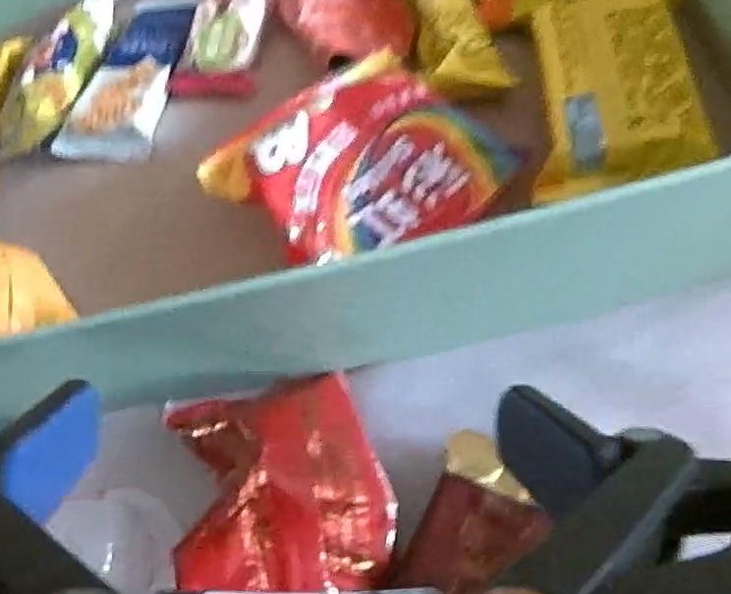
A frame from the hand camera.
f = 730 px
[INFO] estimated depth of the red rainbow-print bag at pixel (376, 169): 23 cm.
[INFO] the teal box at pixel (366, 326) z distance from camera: 20 cm.
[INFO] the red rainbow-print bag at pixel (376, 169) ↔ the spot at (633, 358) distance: 10 cm.
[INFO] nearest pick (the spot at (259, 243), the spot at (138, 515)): The spot at (138, 515).
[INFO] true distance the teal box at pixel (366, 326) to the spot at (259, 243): 7 cm.
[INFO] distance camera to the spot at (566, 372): 20 cm.
